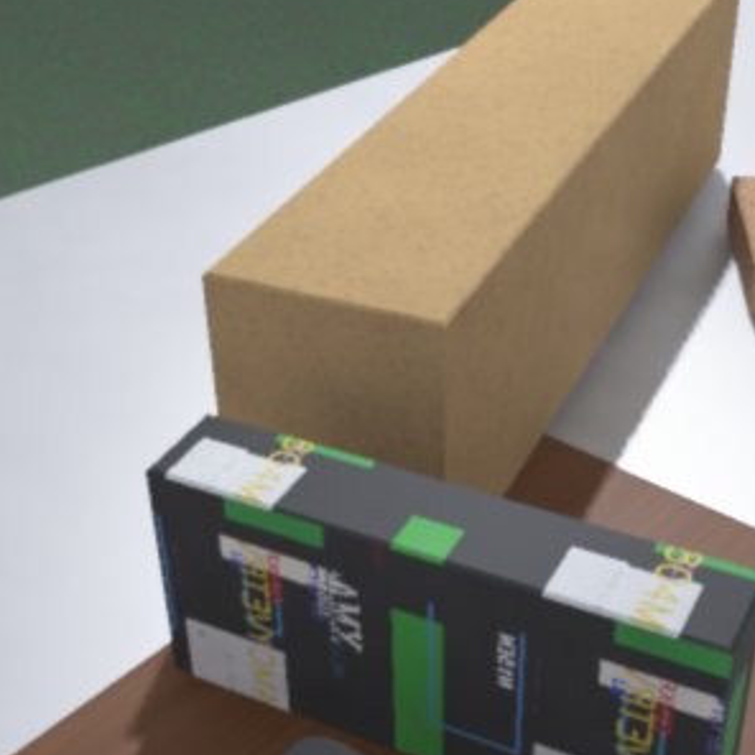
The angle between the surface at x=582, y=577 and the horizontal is 0°.
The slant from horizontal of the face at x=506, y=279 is 90°.
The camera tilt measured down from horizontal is 33°.
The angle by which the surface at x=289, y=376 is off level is 90°.
